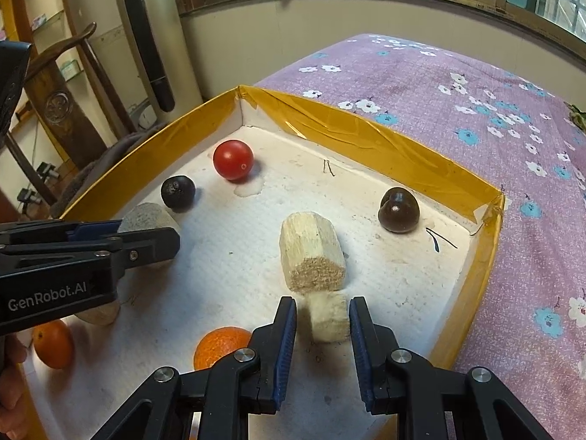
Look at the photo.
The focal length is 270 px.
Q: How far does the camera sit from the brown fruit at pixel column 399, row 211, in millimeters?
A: 149 mm
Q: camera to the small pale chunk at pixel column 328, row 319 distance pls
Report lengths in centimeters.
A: 10.7 cm
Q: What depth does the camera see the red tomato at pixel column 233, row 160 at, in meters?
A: 0.172 m
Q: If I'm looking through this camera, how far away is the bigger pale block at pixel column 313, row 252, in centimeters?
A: 12.0 cm
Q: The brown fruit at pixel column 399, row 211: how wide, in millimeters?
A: 25 mm
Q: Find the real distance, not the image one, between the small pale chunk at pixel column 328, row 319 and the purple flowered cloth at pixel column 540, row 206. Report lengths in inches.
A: 7.9 in
